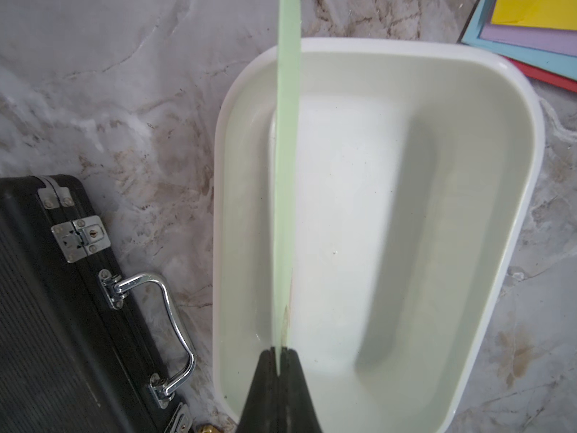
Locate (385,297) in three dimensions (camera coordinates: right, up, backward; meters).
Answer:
(0.083, -0.065, -0.209)

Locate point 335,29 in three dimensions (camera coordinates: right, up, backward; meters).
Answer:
(0.032, 0.120, -0.173)

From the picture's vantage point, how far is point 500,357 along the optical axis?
8.59 inches

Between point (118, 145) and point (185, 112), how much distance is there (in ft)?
0.212

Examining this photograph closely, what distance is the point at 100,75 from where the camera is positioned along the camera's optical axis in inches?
7.45

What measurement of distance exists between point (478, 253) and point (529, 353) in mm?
155

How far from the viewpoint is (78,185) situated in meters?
0.197

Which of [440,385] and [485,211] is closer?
[485,211]

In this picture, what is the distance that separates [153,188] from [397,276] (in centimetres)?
21.8

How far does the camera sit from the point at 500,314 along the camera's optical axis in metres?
0.210

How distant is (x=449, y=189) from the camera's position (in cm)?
17.0

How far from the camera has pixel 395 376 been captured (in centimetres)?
20.6

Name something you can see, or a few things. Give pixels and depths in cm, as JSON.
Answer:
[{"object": "black case", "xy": [13, 300], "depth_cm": 16.1}]

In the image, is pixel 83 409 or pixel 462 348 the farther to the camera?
pixel 83 409

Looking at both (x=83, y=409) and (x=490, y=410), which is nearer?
(x=83, y=409)

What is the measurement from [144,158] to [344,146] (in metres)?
0.164

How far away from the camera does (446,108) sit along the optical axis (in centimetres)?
15.4

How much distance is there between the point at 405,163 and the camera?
185mm
